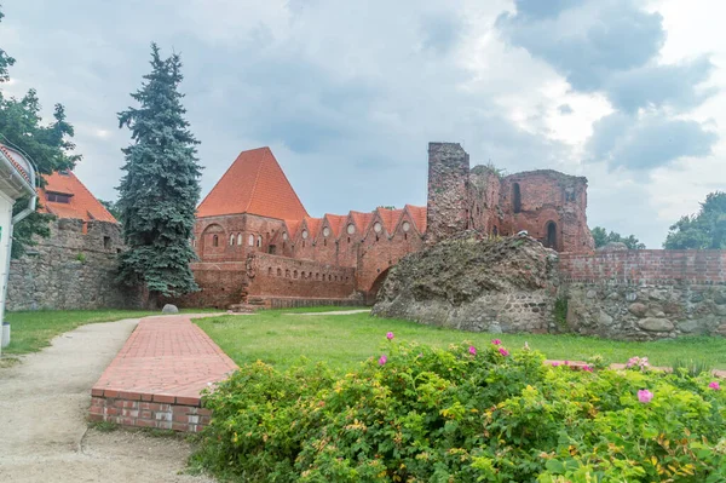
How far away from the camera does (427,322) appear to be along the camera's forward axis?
666 inches

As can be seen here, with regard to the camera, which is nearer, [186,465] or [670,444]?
[670,444]

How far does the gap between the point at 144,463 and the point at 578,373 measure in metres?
3.40

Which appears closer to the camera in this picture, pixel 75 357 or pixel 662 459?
pixel 662 459

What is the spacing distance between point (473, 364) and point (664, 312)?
36.9 feet

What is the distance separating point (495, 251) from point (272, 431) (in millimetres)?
13100

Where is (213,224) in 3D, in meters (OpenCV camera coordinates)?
(-12.78, -1.45, 45.62)

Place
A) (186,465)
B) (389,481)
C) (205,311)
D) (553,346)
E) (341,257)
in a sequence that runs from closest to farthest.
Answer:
1. (389,481)
2. (186,465)
3. (553,346)
4. (205,311)
5. (341,257)

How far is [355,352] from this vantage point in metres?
8.61

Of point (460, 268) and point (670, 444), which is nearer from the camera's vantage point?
point (670, 444)

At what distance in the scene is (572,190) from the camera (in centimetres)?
3222

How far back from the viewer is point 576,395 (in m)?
3.07

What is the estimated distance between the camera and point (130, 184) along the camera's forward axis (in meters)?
25.6

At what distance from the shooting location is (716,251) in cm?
1227

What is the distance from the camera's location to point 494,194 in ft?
102

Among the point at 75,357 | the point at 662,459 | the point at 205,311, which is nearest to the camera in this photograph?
the point at 662,459

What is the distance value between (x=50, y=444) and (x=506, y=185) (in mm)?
32490

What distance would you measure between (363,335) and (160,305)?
17984mm

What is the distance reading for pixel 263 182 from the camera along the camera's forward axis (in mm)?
47531

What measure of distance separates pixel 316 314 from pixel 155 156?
10635 mm

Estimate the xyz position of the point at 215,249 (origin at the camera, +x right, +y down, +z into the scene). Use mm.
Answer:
(-12586, 725, 45688)

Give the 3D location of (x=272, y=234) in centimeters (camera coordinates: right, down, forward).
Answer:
(-775, -62, 4588)

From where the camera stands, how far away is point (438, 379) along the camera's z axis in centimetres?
330
